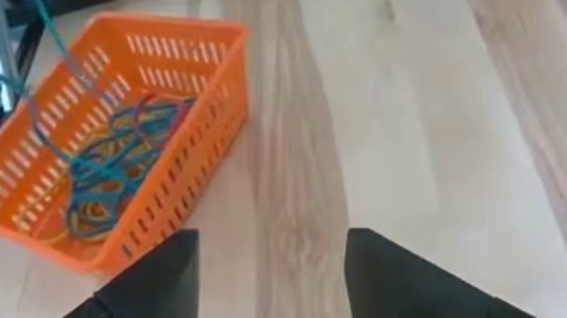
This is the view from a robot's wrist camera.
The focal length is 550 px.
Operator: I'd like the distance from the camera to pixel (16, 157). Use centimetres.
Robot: I'd say 29.6cm.
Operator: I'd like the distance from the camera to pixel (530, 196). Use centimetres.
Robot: I'd say 26.0cm.
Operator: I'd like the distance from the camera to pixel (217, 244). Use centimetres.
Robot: I'd say 28.2cm.
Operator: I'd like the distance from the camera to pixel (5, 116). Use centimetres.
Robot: I'd say 38.9cm.
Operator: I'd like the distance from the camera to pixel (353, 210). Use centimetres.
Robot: I'd say 27.6cm.
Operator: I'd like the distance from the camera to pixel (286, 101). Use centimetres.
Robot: I'd say 33.1cm.
